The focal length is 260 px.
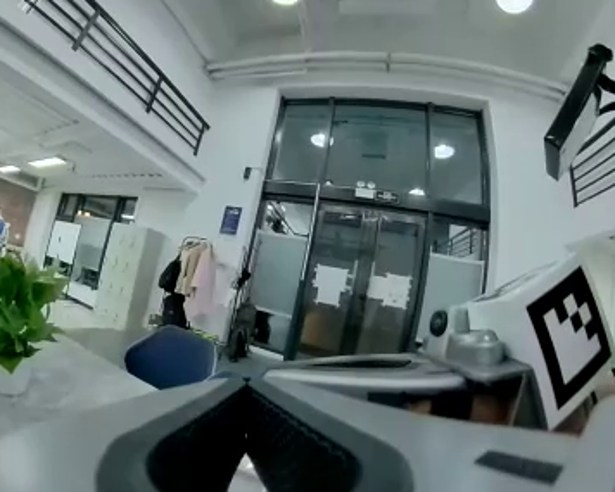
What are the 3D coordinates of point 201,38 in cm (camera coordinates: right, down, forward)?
(-162.0, -360.0, 353.1)

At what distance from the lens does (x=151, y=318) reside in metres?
3.48

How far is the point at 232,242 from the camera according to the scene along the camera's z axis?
379.0 centimetres

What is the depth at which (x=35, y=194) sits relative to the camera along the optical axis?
13.933ft

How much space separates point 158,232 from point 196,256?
111.1 centimetres

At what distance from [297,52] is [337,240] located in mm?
3397

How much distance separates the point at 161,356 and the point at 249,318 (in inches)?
107.68

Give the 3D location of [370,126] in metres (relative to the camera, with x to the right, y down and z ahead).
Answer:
(1.107, -1.984, 4.263)

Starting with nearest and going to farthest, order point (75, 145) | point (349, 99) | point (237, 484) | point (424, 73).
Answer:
1. point (237, 484)
2. point (75, 145)
3. point (424, 73)
4. point (349, 99)

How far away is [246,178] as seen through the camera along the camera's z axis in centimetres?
399.6

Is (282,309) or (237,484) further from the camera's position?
(282,309)

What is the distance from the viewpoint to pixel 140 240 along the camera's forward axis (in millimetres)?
3500

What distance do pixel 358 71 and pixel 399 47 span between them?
2.660 ft

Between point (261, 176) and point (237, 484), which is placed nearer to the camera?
point (237, 484)

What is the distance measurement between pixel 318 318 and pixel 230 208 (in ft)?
7.05

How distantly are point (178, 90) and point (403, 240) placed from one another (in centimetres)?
403.9

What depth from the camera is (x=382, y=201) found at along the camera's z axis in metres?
3.88

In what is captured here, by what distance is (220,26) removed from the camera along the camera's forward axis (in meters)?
3.79

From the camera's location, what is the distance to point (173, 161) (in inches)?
131.58

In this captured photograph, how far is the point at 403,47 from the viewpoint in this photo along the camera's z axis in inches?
147.51

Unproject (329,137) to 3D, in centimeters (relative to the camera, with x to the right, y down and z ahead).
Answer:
(40.5, -182.9, 430.6)

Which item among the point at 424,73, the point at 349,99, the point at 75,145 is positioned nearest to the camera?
the point at 75,145

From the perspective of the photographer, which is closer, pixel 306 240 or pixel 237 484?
pixel 237 484
